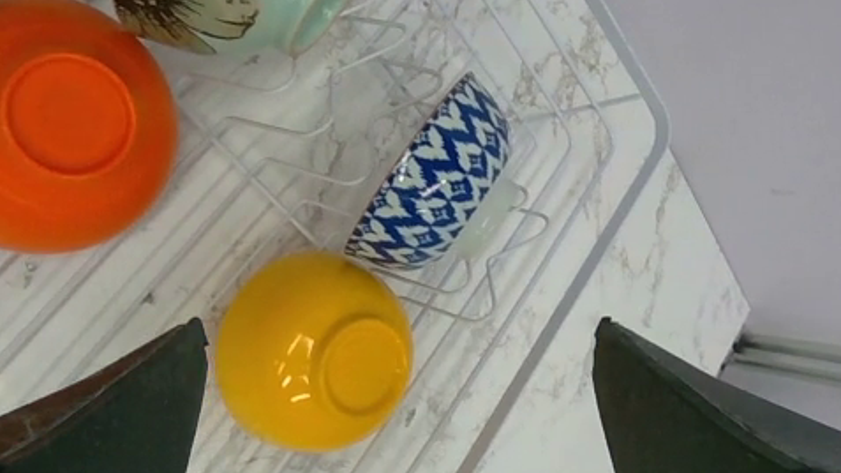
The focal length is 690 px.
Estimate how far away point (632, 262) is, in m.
0.593
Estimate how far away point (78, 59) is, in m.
0.260
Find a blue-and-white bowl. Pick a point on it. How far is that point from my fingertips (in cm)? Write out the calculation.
Where the fingertips would meet: pixel (397, 341), depth ≈ 14.9 cm
Blue-and-white bowl: pixel (441, 180), depth ≈ 31.9 cm
Ahead = object depth - fingertip depth = 31.9 - 14.9 = 17.0 cm
Right of the fingertips ≈ 1.8 cm
Down from the fingertips ≈ -5.0 cm
Distance = √(ahead² + right² + down²) = √(17.0² + 1.8² + (-5.0)²) = 17.8 cm
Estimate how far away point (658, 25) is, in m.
0.537
